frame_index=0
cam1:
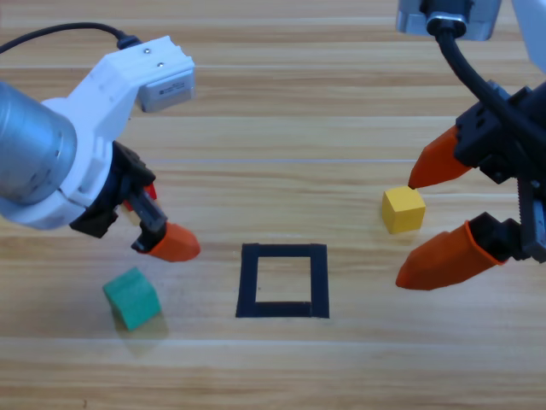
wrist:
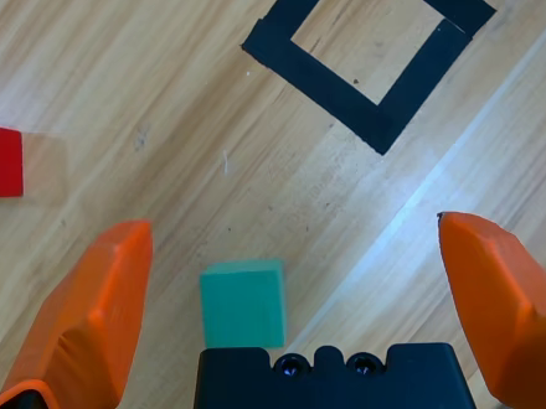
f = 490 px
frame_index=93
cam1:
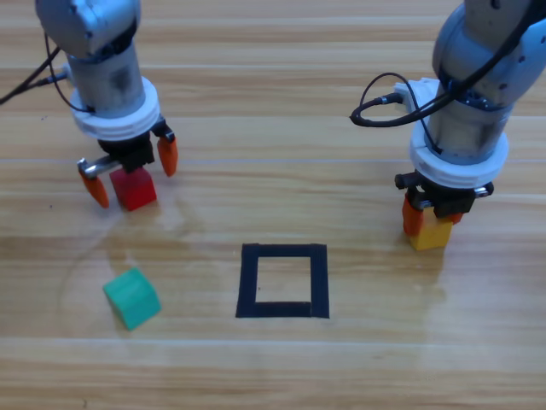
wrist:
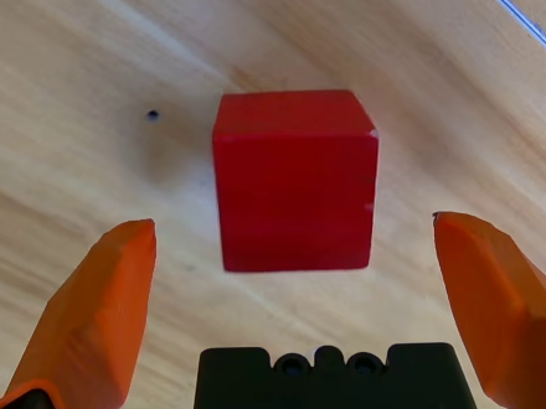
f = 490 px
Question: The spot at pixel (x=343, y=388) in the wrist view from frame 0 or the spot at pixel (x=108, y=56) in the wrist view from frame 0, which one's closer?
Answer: The spot at pixel (x=343, y=388) in the wrist view from frame 0 is closest.

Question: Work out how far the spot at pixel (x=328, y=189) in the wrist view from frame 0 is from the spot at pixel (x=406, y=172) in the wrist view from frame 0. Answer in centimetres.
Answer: It's about 4.5 cm.

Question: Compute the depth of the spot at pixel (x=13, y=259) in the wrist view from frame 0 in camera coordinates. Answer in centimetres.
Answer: Around 29.7 cm.

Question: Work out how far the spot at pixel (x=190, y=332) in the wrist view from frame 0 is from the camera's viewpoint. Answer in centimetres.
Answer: Somewhere near 29.0 cm.

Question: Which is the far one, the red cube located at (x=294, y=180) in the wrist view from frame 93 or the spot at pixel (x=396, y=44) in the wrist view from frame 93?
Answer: That would be the spot at pixel (x=396, y=44) in the wrist view from frame 93.

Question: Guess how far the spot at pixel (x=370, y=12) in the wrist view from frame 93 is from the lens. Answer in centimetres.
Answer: It's 14.1 cm away.

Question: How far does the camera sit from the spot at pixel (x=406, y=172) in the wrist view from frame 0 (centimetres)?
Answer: About 27.8 cm.

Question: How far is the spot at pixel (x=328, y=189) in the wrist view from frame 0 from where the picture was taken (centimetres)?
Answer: 28.1 cm from the camera.

